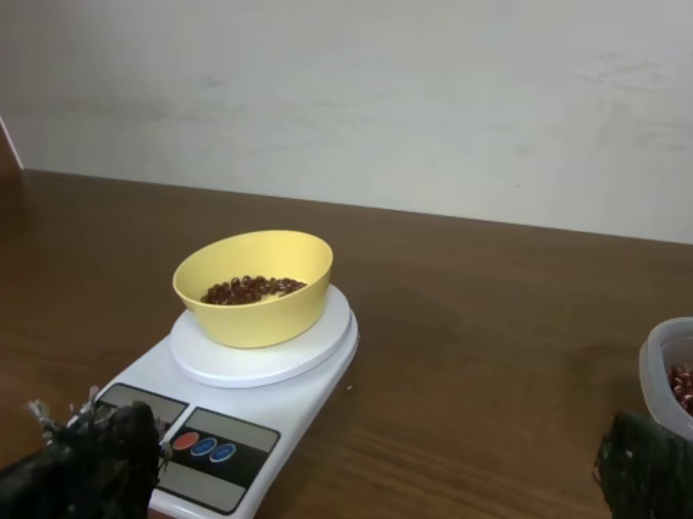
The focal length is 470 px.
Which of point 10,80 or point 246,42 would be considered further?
point 10,80

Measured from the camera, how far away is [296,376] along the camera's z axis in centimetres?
33.8

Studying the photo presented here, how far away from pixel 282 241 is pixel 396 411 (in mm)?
172

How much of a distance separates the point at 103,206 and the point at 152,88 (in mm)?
201

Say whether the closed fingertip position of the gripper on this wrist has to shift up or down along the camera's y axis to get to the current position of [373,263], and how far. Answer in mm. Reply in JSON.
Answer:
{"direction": "up", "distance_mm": 31}

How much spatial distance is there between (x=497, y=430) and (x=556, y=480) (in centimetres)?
4.9

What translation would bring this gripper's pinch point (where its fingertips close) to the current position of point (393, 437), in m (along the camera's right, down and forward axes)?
(0.024, 0.085, 0.220)

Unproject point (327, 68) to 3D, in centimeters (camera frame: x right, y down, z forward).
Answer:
(-2.4, -25.2, 62.1)

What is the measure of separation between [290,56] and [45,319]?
1.398 ft

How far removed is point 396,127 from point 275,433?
1.438ft

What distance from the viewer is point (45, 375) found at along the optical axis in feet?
1.327

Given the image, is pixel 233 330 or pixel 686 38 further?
pixel 686 38

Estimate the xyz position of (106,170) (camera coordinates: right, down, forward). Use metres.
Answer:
(-0.436, -0.162, 0.892)

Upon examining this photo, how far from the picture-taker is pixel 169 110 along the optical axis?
2.510 feet

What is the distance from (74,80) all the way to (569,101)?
786 mm

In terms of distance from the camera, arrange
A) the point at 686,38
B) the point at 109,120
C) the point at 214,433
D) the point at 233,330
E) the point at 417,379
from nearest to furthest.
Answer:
the point at 214,433, the point at 233,330, the point at 417,379, the point at 686,38, the point at 109,120

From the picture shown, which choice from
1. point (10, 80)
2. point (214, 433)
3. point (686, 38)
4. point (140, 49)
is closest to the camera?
point (214, 433)

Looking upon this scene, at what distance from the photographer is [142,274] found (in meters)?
0.551

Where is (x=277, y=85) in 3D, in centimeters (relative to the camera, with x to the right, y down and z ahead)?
(-9.4, -24.3, 66.3)

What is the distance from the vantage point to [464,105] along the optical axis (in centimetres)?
56.4

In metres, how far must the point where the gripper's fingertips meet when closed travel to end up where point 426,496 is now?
0.211

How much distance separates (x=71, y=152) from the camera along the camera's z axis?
910 millimetres

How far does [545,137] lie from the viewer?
0.538 meters

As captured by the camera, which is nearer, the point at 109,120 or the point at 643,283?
the point at 643,283

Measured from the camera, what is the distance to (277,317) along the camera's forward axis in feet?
1.071

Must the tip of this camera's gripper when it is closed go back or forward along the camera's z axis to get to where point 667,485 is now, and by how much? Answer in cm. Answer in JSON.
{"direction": "back", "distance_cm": 2.3}

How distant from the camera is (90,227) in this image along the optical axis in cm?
68.9
